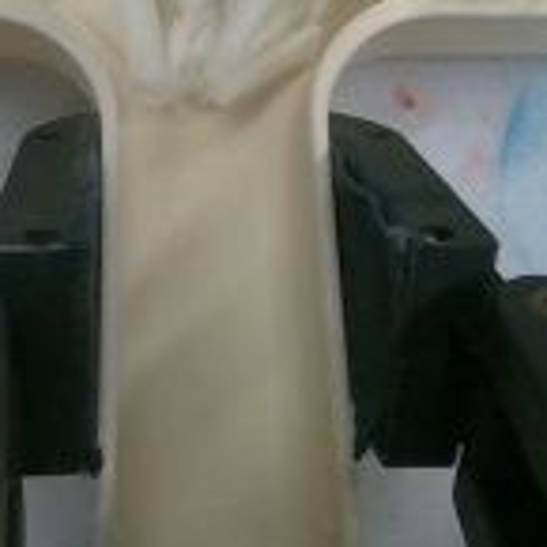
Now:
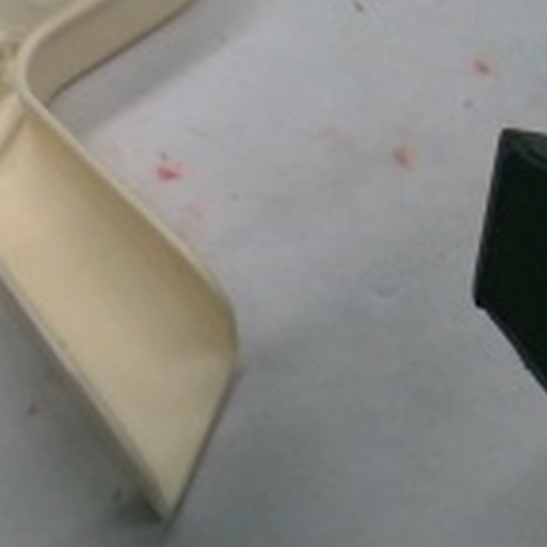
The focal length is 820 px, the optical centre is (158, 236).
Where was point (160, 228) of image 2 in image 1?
out of view
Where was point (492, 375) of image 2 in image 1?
out of view
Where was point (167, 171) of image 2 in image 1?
out of view
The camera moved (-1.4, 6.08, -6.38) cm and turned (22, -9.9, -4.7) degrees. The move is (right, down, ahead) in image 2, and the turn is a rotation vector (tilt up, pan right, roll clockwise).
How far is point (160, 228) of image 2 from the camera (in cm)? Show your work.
Same point in image 1: out of view, so can't triangulate
Estimated depth ≈ 15.4 cm
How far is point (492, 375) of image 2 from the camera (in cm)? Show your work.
Same point in image 1: out of view, so can't triangulate
Estimated depth ≈ 13.3 cm
